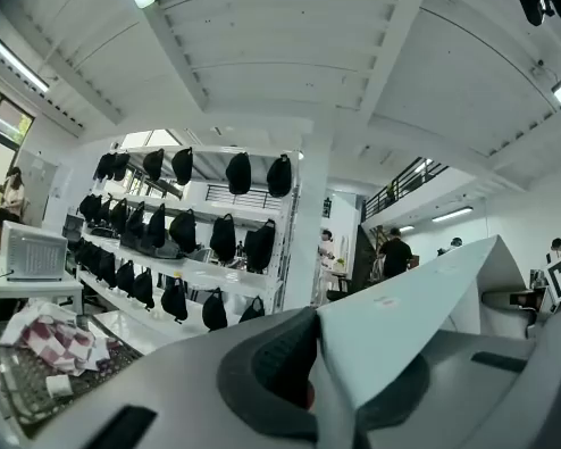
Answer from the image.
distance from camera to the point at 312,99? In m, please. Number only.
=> 1.58
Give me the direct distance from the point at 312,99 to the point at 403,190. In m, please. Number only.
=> 3.96
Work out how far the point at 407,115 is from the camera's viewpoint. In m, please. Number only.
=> 1.34
